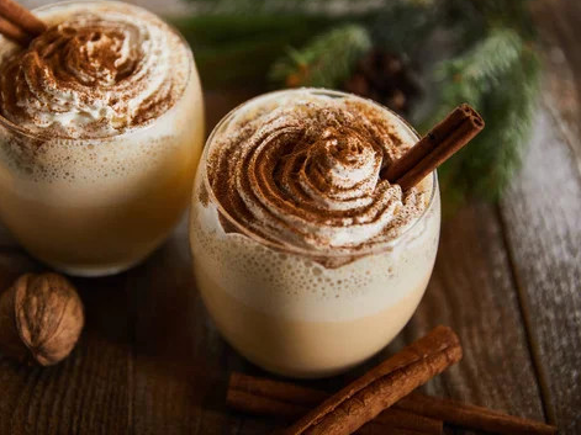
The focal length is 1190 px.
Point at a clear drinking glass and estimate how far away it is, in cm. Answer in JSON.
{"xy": [306, 282], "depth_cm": 41.2}
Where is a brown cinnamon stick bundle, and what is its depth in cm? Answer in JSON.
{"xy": [434, 147], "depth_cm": 41.6}
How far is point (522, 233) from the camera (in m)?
0.53
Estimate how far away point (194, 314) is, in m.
0.50
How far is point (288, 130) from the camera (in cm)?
44.6
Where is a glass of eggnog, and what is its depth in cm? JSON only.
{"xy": [311, 232], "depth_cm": 40.9}
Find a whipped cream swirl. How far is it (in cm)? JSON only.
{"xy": [313, 171], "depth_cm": 42.2}
